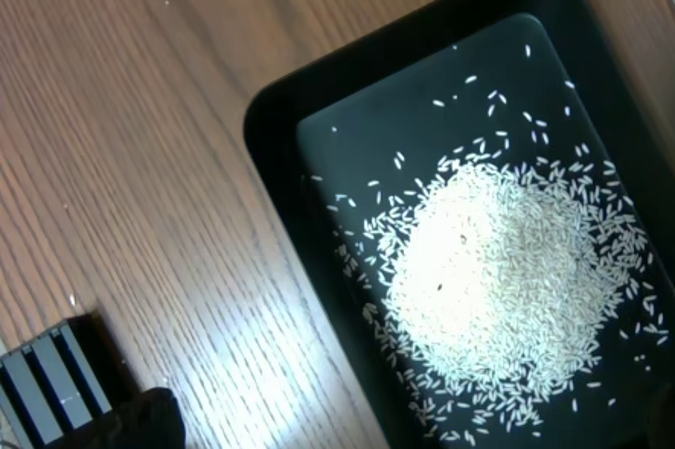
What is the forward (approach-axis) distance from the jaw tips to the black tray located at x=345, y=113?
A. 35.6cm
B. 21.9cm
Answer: B
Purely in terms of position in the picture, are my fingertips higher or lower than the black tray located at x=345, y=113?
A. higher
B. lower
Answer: B
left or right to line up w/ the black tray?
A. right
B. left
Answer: B
